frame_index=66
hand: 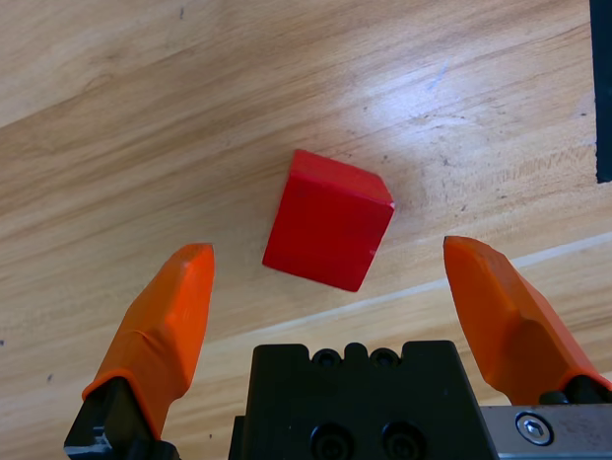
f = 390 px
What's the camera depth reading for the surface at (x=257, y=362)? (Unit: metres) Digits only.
0.072
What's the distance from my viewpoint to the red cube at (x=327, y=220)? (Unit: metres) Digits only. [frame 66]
0.141
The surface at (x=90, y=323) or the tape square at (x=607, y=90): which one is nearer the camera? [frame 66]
tape square at (x=607, y=90)
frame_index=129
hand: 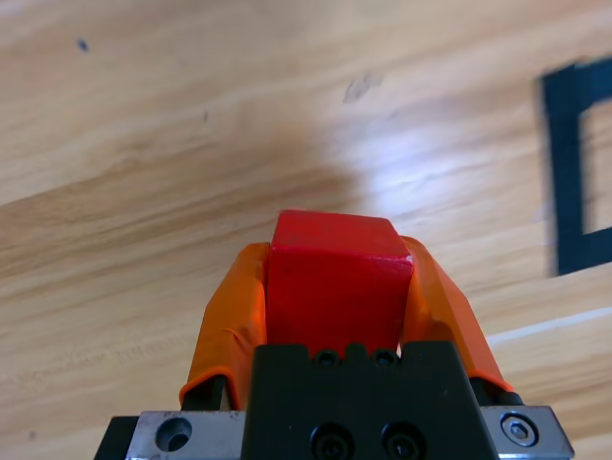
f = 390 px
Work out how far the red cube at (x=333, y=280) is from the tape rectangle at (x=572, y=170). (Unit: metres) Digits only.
0.148
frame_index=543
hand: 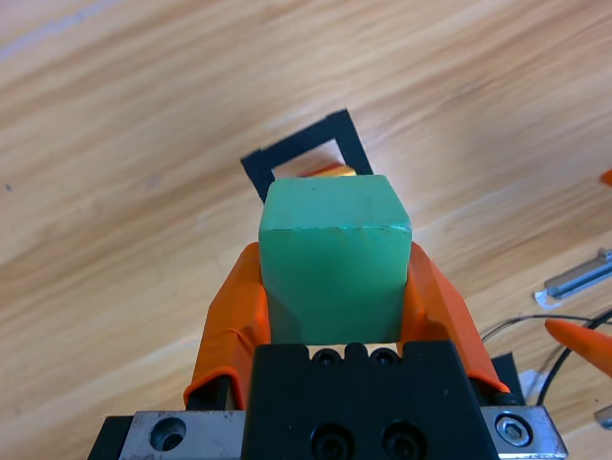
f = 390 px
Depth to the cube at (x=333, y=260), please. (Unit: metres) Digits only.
0.111
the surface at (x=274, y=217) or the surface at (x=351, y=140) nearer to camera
surface at (x=274, y=217)
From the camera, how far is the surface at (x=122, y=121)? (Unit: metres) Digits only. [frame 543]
0.322
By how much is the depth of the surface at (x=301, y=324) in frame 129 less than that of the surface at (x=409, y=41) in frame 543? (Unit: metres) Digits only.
0.210
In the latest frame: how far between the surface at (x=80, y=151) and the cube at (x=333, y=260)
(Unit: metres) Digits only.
0.302
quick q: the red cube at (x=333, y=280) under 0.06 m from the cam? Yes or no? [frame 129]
No
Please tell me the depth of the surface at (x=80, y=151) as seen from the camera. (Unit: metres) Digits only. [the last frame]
0.325
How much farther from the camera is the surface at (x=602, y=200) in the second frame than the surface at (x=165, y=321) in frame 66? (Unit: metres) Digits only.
0.094
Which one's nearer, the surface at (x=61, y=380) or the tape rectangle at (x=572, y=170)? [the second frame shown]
tape rectangle at (x=572, y=170)
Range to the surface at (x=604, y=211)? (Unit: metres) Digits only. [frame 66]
0.180
